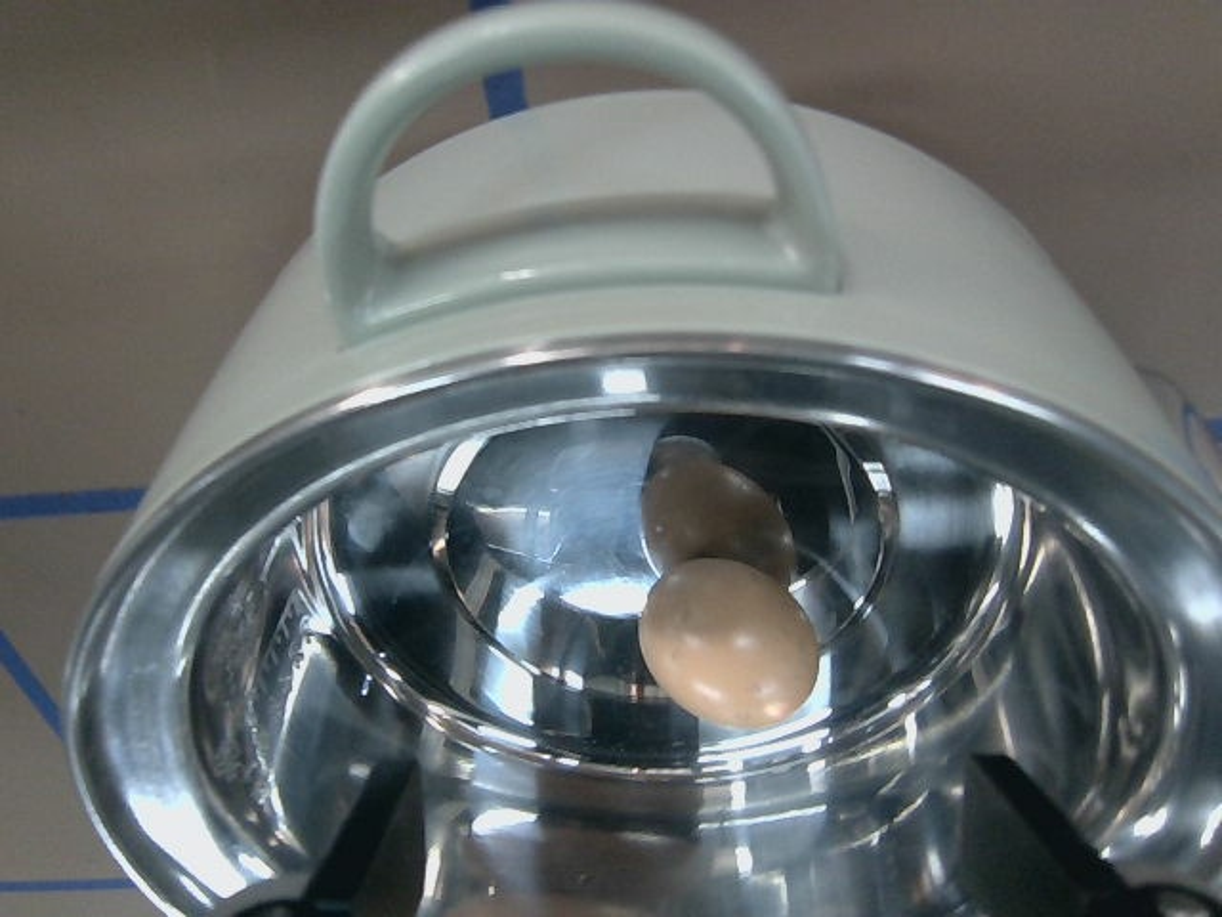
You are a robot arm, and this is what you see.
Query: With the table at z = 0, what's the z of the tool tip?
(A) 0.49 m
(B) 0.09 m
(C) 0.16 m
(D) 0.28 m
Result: C
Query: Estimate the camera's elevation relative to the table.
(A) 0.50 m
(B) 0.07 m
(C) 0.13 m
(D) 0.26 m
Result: D
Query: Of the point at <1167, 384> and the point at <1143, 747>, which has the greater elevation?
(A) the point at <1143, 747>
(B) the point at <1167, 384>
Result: A
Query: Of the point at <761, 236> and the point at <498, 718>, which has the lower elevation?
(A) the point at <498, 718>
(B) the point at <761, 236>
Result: A
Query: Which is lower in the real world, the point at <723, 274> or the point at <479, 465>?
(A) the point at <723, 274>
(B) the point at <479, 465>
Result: B
